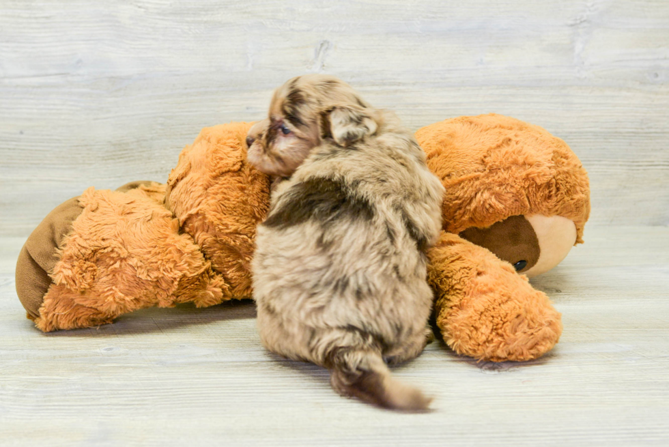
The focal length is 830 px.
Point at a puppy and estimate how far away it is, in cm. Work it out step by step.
Position in the image: (343, 238)
Endpoints: (321, 77), (370, 402)
Apparent size = sqrt((370 - 321)**2 + (402 - 77)**2) = 329 px
True size ~ 21.1 cm
Distance = focal length * true size / apparent size = 830 * 21.1 / 329 = 53.2 cm
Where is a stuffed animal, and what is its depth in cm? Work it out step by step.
Position in the image: (233, 200)
Endpoints: (20, 254), (586, 217)
Apparent size = sqrt((586 - 20)**2 + (254 - 217)**2) = 567 px
True size ~ 41.8 cm
Distance = focal length * true size / apparent size = 830 * 41.8 / 567 = 61.2 cm
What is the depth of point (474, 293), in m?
0.562
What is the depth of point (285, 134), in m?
0.570
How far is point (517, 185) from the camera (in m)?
0.620
